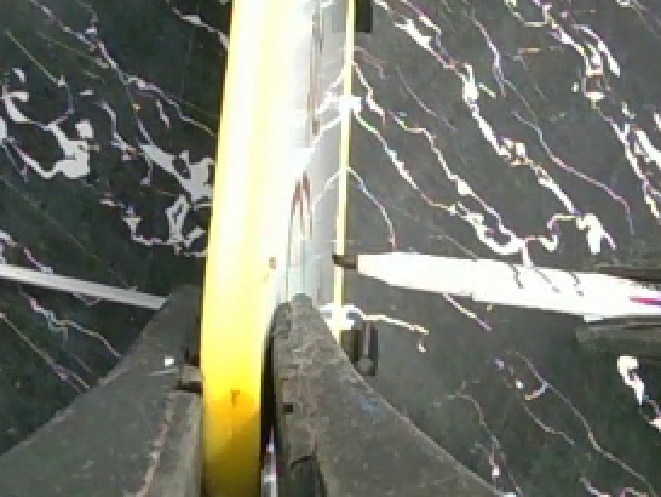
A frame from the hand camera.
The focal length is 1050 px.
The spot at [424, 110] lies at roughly 49.7 cm from the camera.
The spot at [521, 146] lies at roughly 53.2 cm from the camera.
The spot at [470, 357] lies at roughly 46.7 cm from the camera.
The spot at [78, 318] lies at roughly 35.6 cm from the camera.
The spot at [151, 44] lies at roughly 40.9 cm from the camera.
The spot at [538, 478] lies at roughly 47.0 cm from the camera.
